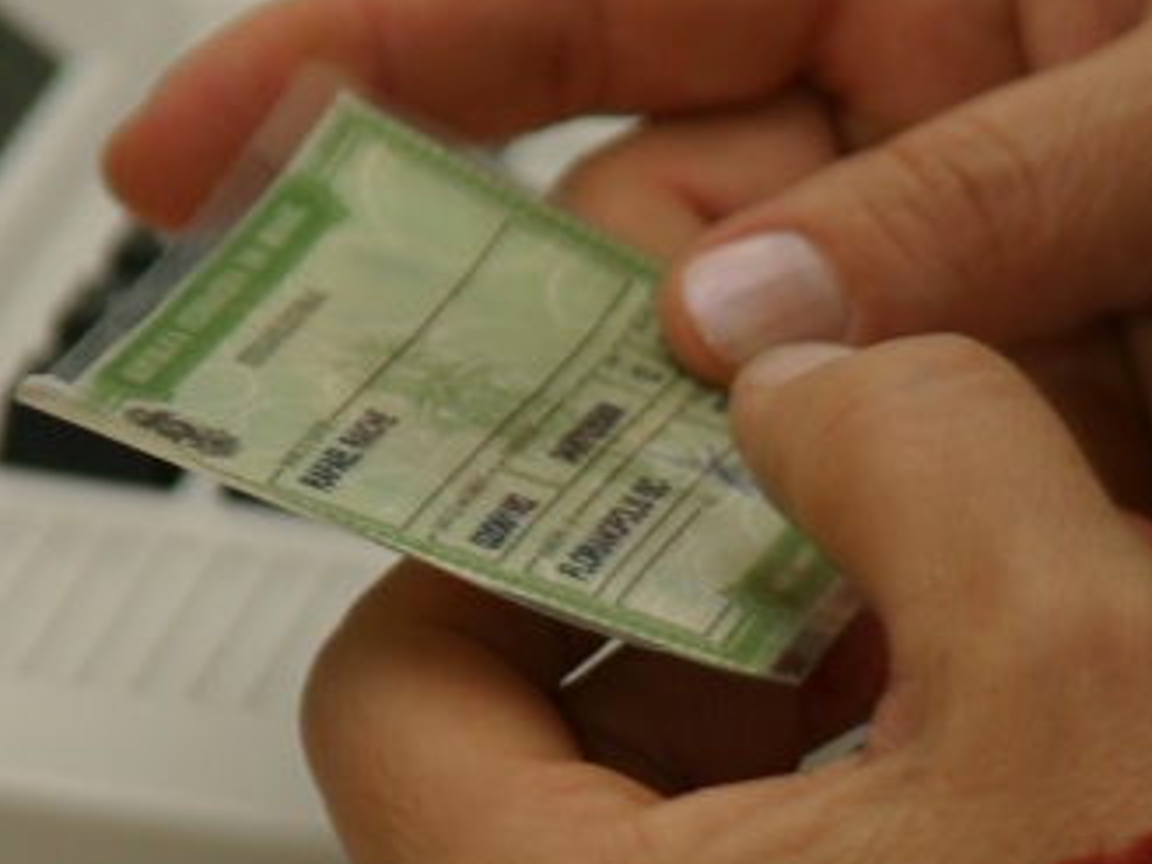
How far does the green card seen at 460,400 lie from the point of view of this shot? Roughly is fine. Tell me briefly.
Depth: 470 mm.
